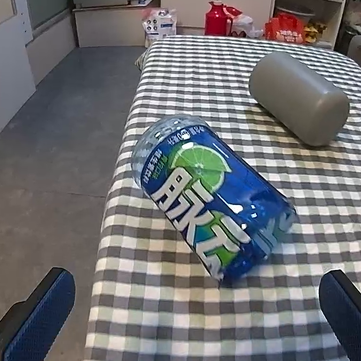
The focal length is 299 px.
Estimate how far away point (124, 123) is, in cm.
117.6
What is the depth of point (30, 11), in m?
1.194
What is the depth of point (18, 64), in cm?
116.0
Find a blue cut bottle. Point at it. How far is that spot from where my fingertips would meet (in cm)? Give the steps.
Where the fingertips would meet: at (196, 264), depth ~ 13.1 cm
Blue cut bottle: at (212, 199), depth ~ 16.8 cm
Forward = object depth - fingertip depth = 16.8 - 13.1 = 3.7 cm
Right of the fingertips ~ 0.9 cm
Down from the fingertips ~ -2.7 cm
Total distance = sqrt(forward**2 + right**2 + down**2) = sqrt(3.7**2 + 0.9**2 + (-2.7)**2) = 4.7 cm
